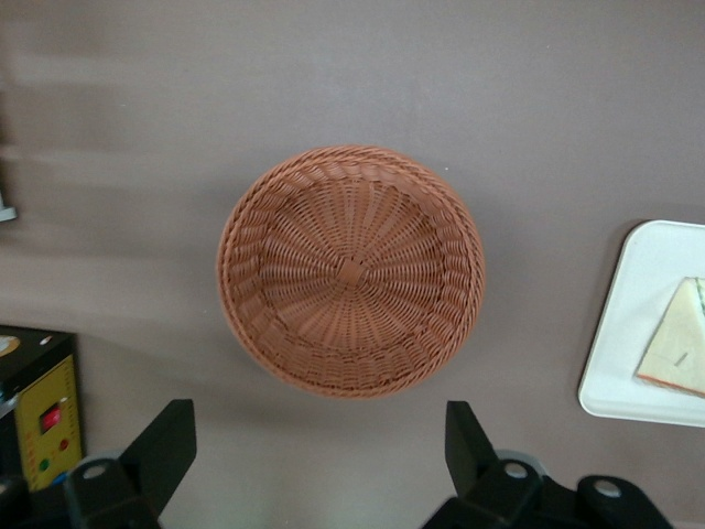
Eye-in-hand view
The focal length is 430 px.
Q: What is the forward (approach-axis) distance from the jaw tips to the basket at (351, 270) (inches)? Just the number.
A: 13.7
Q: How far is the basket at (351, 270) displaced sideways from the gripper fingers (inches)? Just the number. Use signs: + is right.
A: 0.4
